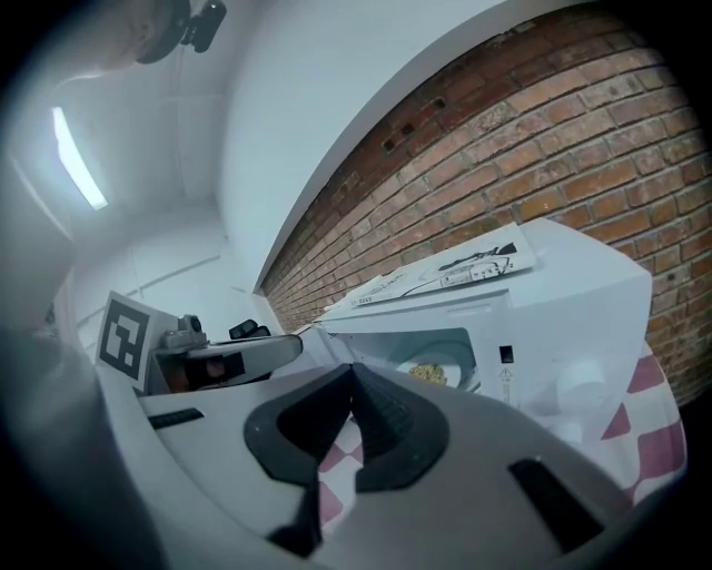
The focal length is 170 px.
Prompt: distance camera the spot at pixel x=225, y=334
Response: 72.5 in.

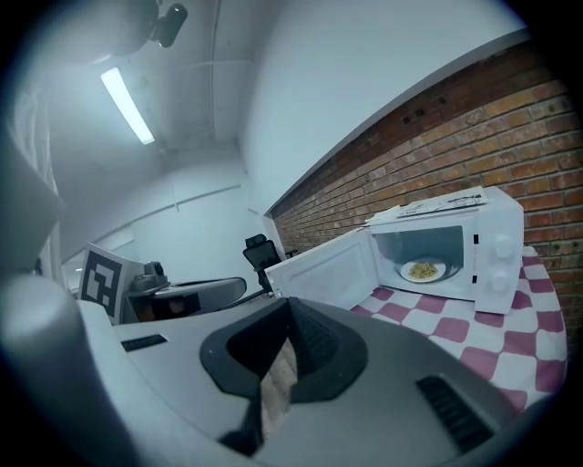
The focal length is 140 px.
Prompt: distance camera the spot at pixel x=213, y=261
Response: 85.9 in.

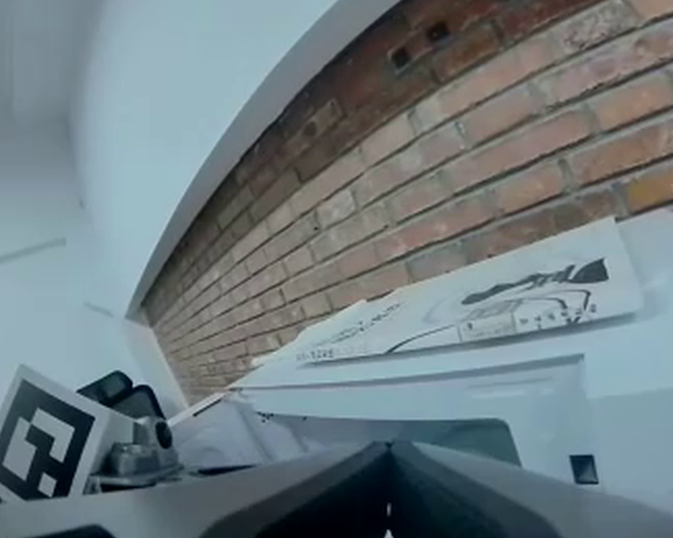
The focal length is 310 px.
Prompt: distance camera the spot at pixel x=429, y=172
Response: 19.3 in.

